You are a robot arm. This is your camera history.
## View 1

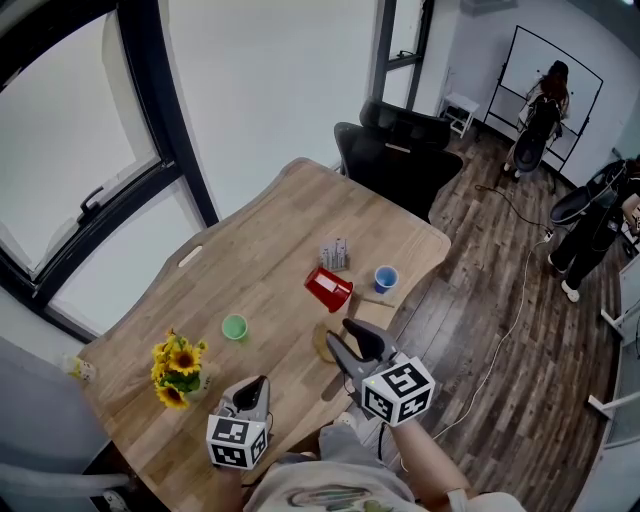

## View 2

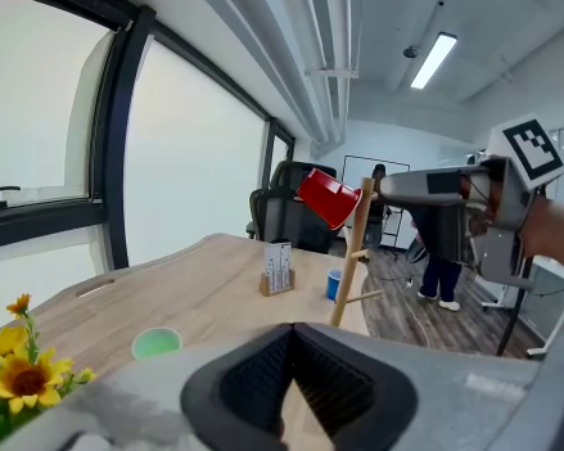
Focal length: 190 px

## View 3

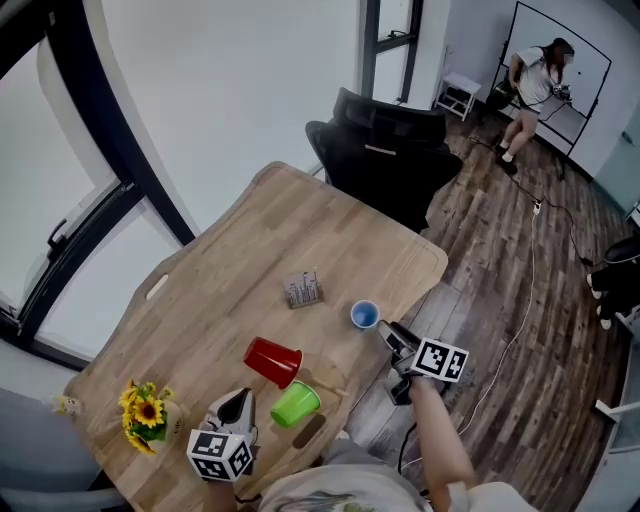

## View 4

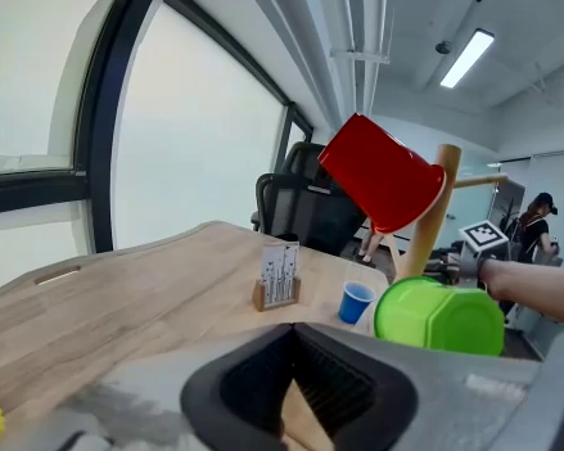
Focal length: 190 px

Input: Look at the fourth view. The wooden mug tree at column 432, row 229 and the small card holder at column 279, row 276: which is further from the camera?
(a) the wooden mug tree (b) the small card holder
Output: b
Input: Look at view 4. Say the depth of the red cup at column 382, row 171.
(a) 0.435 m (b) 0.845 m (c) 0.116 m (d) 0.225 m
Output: c
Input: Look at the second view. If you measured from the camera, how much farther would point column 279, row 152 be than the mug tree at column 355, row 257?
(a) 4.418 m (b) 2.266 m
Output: b
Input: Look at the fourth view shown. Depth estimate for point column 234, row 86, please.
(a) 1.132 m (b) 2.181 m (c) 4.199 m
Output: a
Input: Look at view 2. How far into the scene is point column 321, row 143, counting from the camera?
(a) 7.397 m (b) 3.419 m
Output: b
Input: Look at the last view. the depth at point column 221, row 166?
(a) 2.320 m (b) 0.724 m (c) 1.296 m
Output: c
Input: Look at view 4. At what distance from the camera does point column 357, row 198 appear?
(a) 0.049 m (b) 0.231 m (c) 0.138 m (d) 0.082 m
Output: c
